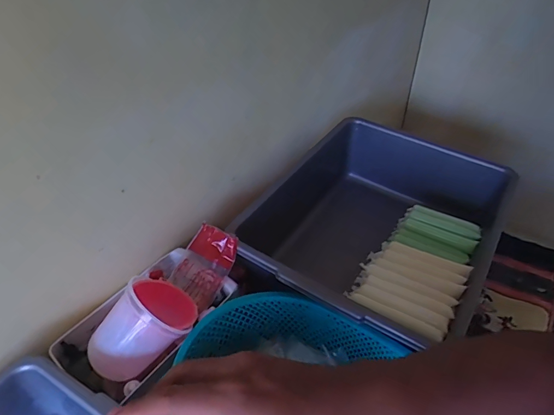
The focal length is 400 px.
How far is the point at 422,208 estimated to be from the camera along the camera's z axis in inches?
23.82

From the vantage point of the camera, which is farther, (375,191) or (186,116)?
(375,191)

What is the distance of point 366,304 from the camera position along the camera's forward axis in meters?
0.452

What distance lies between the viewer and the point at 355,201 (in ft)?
2.314

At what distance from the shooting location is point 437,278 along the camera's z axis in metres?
0.478

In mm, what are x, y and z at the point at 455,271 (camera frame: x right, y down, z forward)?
(217, 77, 486)

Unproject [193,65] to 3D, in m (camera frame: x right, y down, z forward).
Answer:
(-0.102, -0.174, 0.488)

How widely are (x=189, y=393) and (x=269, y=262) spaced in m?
0.236

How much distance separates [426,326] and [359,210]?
274 millimetres

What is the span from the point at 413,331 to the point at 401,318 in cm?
1.9

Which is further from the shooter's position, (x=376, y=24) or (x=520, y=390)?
(x=376, y=24)

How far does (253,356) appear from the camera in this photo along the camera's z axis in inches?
10.87

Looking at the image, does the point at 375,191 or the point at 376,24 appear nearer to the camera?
the point at 375,191

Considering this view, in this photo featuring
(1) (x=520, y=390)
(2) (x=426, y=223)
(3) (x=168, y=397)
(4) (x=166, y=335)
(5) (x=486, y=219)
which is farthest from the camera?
(5) (x=486, y=219)

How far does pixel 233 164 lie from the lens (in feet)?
1.944

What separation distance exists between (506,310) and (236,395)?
483 millimetres

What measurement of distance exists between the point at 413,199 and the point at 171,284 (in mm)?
465

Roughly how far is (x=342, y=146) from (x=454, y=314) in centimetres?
38.4

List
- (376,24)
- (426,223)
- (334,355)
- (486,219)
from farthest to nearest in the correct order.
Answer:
(376,24) → (486,219) → (426,223) → (334,355)

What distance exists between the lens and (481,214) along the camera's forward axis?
705 millimetres

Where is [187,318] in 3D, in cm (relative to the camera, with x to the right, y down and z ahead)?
(-10.1, 12.6, 45.2)

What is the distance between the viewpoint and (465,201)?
700 millimetres

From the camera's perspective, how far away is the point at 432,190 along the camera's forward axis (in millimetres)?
711
